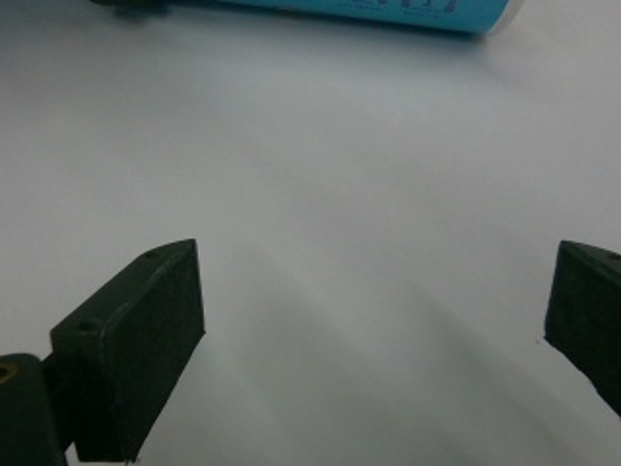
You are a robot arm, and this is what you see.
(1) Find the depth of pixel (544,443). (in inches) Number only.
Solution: 4.4
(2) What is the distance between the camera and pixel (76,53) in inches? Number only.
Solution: 7.0
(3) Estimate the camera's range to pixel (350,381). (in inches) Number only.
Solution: 4.6
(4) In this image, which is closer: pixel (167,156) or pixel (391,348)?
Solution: pixel (391,348)
